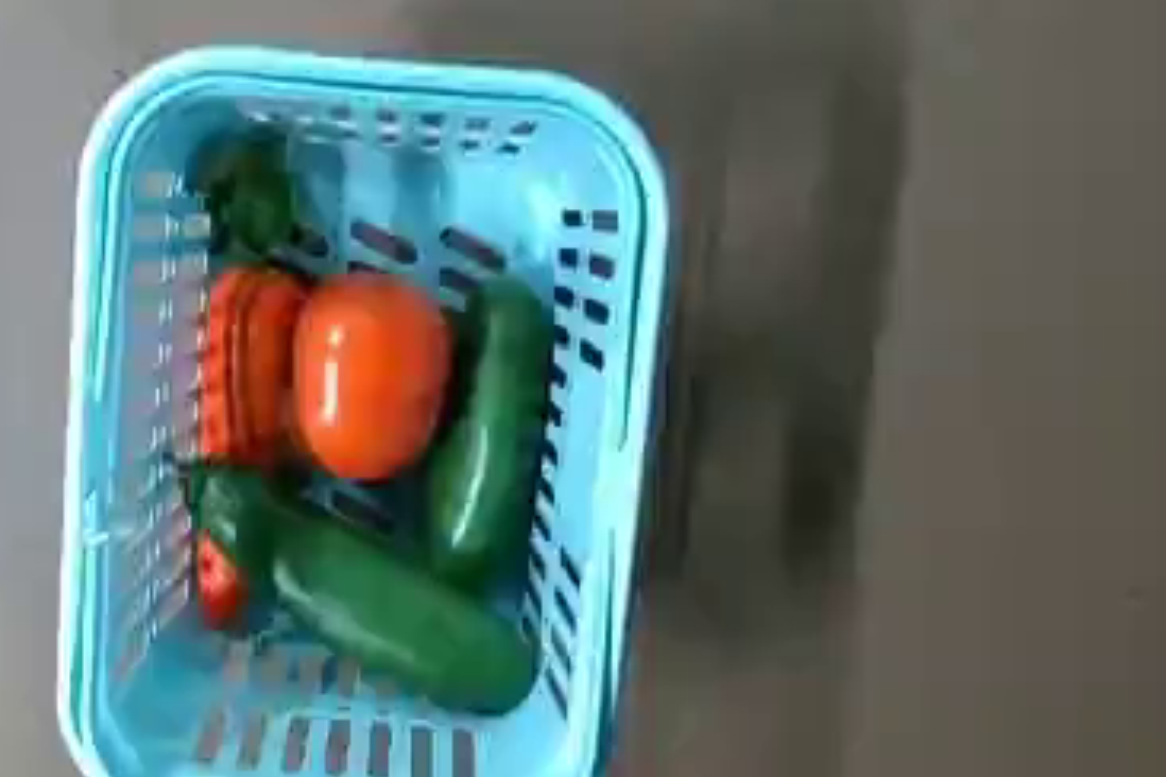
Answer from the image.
width of the tomato seen at (367, 377)? Answer in a sentence.
The width of the tomato seen at (367, 377) is 6.6 cm.
